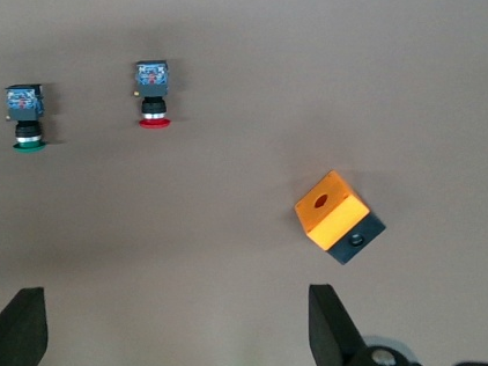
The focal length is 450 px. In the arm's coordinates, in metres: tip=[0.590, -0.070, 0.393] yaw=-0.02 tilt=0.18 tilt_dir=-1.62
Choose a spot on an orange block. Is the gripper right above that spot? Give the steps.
Orange block: at (332, 209)
Spot straight below the gripper: (196, 84)
Error right in the image ~ 0.158 m
Error up in the image ~ -0.136 m
Image right, in the arm's axes = (cos(yaw), sin(yaw)) = (cos(-0.02), sin(-0.02)) = (1.000, -0.020)
Image up, in the arm's axes = (-sin(yaw), cos(yaw)) = (0.020, 1.000)
Move = error right * image right + error up * image up = 0.158 * (1.000, -0.020) + (-0.136) * (0.020, 1.000) = (0.155, -0.139) m
Goal = tip + move = (0.590, -0.070) + (0.155, -0.139) = (0.745, -0.209) m
Length of the move = sqrt(0.155**2 + (-0.139)**2) = 0.208 m
Lined up (within 0.02 m)? 0.208 >= 0.02, so no
